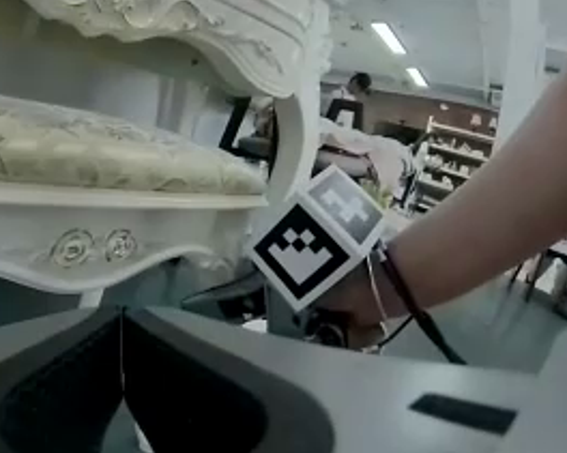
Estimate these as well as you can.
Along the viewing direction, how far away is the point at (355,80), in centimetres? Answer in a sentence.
Measured from the camera, the point at (355,80) is 362.0 cm away.
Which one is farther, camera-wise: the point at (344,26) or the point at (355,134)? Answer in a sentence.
Of the point at (344,26) and the point at (355,134), the one farther from the camera is the point at (344,26).
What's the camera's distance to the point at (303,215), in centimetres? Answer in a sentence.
The distance between the lens and the point at (303,215) is 25.1 cm.
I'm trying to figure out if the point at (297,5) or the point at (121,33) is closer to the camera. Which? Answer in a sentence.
Of the point at (297,5) and the point at (121,33), the one in front from the camera's view is the point at (121,33).
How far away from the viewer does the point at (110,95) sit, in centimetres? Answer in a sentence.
The point at (110,95) has a depth from the camera of 66.3 cm.
